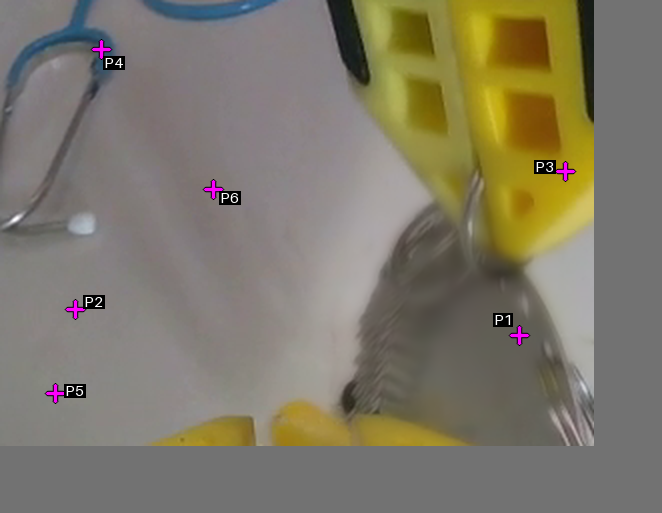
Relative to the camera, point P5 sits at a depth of 33.7 cm.
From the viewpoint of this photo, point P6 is 40.1 cm away.
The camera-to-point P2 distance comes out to 36.4 cm.
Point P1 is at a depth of 13.1 cm.
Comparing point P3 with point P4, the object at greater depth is point P4.
